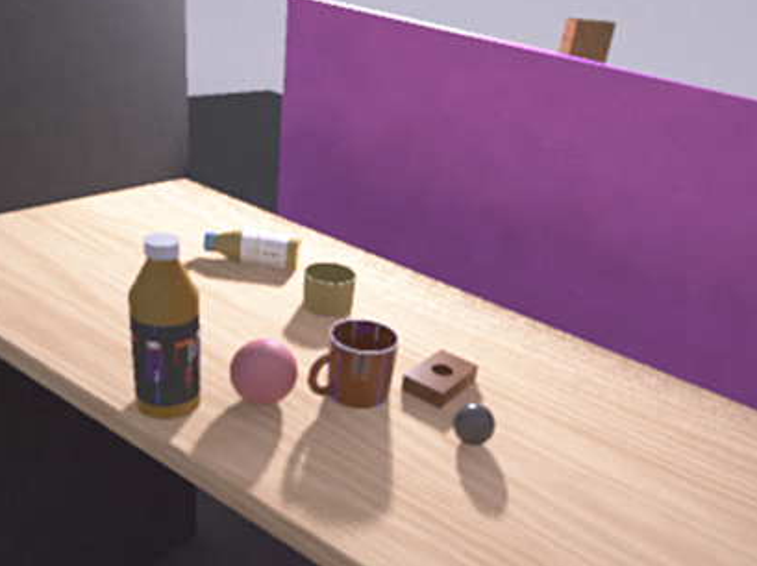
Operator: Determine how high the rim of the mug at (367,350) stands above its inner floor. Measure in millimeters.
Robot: 67
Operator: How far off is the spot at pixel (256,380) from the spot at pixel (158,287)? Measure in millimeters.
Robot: 123
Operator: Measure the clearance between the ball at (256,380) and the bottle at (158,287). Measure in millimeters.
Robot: 26
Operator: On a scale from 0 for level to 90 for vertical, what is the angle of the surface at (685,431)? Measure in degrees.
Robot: 0
